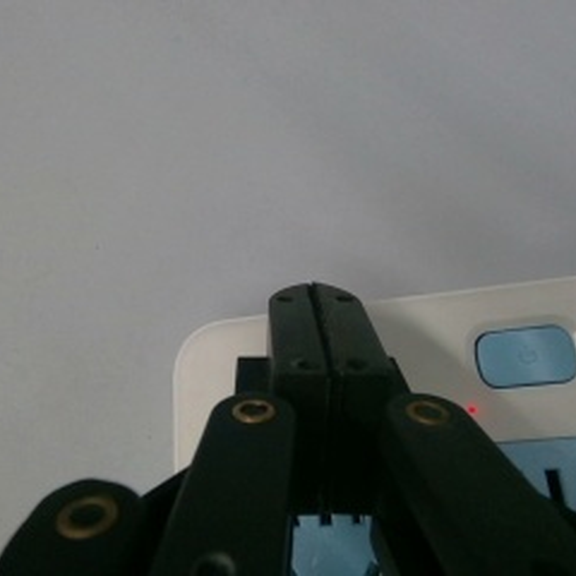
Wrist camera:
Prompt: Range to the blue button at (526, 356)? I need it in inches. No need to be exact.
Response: approx. 4 in

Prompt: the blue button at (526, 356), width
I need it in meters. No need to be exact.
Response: approx. 0.01 m

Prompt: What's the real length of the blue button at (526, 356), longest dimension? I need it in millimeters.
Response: approx. 17 mm

